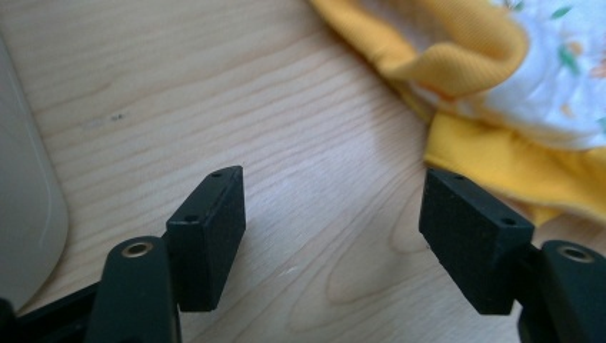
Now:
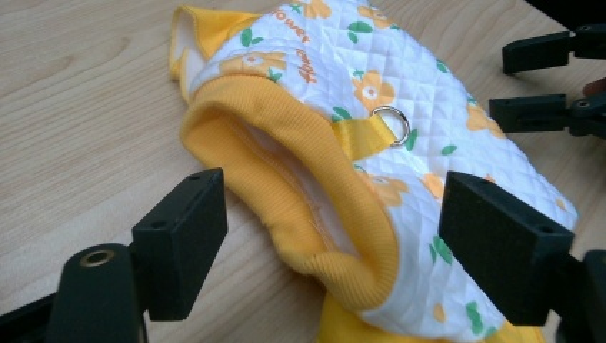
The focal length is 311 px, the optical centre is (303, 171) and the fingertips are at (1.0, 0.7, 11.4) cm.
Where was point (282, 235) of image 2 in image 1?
[389, 62]
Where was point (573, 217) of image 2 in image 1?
out of view
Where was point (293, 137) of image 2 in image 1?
out of view
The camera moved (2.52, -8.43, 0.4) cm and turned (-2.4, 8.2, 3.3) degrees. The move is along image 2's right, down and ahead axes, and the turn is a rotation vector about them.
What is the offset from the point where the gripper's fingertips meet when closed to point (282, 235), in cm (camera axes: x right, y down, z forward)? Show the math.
Same point in image 1: (389, 62)
Lens distortion: small
Without the rotation = (389, 62) rotated by (2.4, -8.2, -3.3) degrees = (337, 47)
Disparity in y = 47 − 235 = -188 px
Pixels from centre = 47 − 171 = -124 px
Depth = (focal length × move down − pixels from centre × move ahead) / disparity = (311 × (-8.43) − (-124) × 0.4) / (-188) = (-2621.73 − (-49.6)) / (-188) = -2572.13 / (-188) = 13.7 cm
Right of the camera = (x − centre x) × depth / focal length = (282 − 303) × 13.7 / 311 = -0.9 cm
Down from the camera = (y − centre y) × depth / focal length = (235 − 171) × 13.7 / 311 = 2.8 cm
From the fingertips = (right, down, depth) − fingertips = (-0.9, 2.8, 13.7) − (1.0, 0.7, 11.4) = (-1.9, 2.1, 2.3) cm
Between the fingers? no
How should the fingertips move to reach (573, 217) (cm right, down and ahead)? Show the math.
Same point in image 1: out of view, so can't triangulate
Depth ≈ 15.6 cm
Right of the camera ≈ 13.7 cm
Down from the camera ≈ 2.3 cm
From the fingertips = (right, down, depth) − fingertips = (13.7, 2.3, 15.6) − (1.0, 0.7, 11.4) = (12.7, 1.6, 4.2) cm
Between the fingers? no
